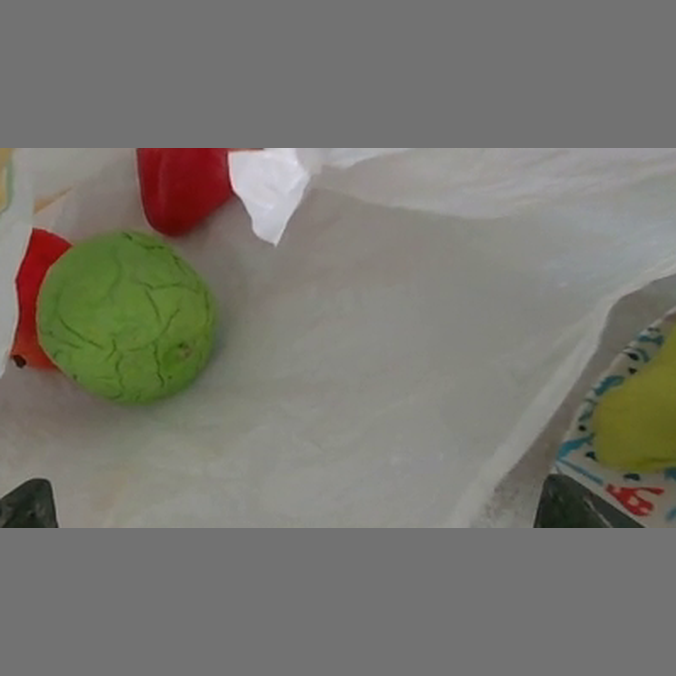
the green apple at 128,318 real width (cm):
7
